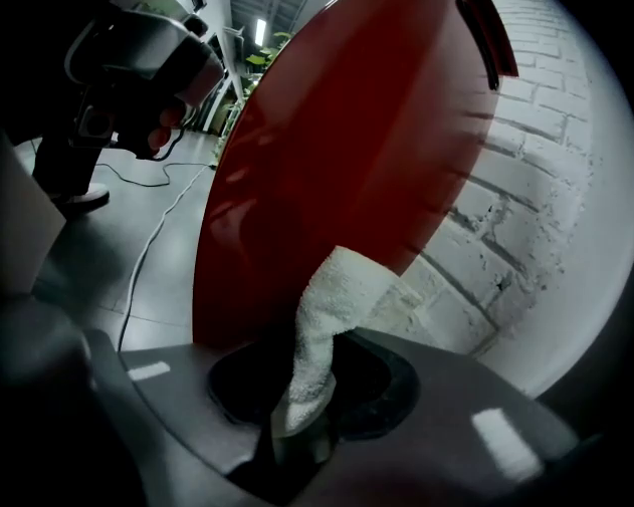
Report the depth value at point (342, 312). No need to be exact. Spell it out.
nine centimetres
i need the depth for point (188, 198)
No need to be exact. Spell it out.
fifty-one centimetres
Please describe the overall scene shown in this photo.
A gripper holds a white, textured cloth against a large, glossy red curved panel. A white brick wall stands on the right, while cables lie across a grey floor on the left. A partly visible person in dark clothing stands at the upper left, near some dark equipment.
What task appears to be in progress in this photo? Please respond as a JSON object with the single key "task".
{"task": "wiping a glossy red surface with a white cloth held in a gripper"}
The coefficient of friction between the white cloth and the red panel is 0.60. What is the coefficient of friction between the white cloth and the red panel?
It is 0.60.
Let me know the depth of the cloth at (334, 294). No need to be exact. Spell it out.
nine centimetres
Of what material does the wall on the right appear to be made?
The wall appears to be made of brick that has been painted white.
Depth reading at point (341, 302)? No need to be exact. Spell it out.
nine centimetres
